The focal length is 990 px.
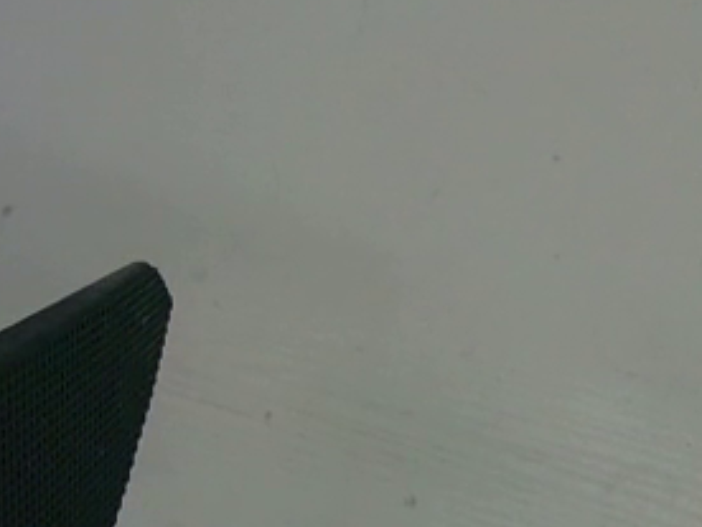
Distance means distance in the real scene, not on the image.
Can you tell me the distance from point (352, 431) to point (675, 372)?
13.0cm

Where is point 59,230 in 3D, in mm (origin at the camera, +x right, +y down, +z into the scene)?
(-112, -14, 407)

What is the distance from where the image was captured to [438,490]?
37.5 cm

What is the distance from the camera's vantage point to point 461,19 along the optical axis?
0.440 meters

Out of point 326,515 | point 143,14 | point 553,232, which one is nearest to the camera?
point 326,515

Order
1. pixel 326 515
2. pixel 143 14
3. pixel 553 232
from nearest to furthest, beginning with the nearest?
1. pixel 326 515
2. pixel 553 232
3. pixel 143 14

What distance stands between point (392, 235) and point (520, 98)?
0.086m

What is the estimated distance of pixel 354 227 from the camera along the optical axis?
1.339 ft

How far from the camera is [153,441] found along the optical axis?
381mm

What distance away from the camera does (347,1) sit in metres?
0.442

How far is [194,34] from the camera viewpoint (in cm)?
43.5

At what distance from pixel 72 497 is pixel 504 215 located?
306 mm

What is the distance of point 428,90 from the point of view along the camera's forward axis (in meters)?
0.428

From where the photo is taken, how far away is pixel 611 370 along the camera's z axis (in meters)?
0.389

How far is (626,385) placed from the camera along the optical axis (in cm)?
38.7

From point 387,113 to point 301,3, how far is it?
6.6 centimetres

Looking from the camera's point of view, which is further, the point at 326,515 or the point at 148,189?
the point at 148,189

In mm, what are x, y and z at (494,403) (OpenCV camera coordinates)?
(56, 54, 385)

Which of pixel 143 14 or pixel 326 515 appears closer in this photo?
pixel 326 515

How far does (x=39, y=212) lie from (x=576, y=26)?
9.49 inches

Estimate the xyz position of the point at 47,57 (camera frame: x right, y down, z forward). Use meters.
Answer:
(-0.126, -0.087, 0.430)

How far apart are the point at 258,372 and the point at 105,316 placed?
0.848ft
